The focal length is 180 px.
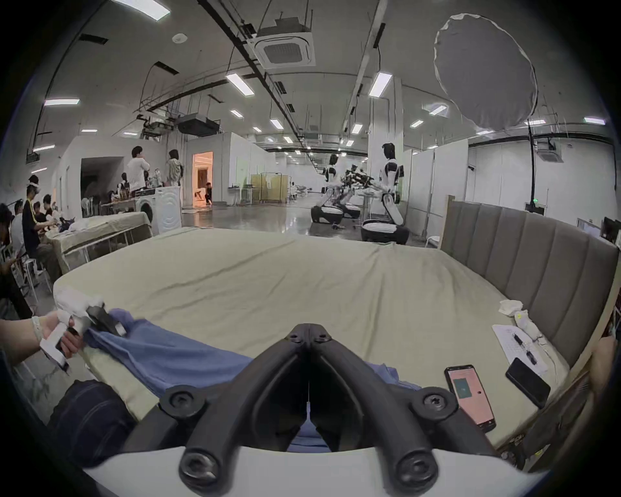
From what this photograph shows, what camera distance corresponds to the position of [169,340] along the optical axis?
0.922 feet

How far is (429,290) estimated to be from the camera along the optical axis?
552 mm

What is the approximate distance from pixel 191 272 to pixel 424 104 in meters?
8.901

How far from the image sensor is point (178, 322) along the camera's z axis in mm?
339

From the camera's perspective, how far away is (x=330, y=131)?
768.4 centimetres

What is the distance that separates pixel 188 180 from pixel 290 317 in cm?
874.8

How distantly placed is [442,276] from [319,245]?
2.105 feet

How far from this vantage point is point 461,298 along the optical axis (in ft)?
1.597

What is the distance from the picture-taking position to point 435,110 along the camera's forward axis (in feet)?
16.513

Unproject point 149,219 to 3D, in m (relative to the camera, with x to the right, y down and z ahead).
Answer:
(-2.477, -0.452, 2.098)

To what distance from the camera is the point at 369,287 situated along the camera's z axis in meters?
0.578

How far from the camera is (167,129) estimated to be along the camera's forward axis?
16.386 ft

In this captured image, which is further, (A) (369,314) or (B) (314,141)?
(B) (314,141)

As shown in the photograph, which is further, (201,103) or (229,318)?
(201,103)

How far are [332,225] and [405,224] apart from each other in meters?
1.768

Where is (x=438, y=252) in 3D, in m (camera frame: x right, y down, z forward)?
(0.800, 0.025, 0.975)

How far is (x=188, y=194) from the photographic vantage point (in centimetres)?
670.0

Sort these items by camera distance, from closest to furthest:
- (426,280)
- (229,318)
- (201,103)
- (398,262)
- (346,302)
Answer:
(229,318) → (346,302) → (426,280) → (398,262) → (201,103)

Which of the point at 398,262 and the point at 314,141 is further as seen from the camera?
the point at 314,141

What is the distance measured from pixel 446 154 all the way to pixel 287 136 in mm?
7168

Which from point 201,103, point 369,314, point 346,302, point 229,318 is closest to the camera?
point 229,318

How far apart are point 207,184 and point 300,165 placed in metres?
4.193

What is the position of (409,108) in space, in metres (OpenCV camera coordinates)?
(4.177, -5.901, 5.512)
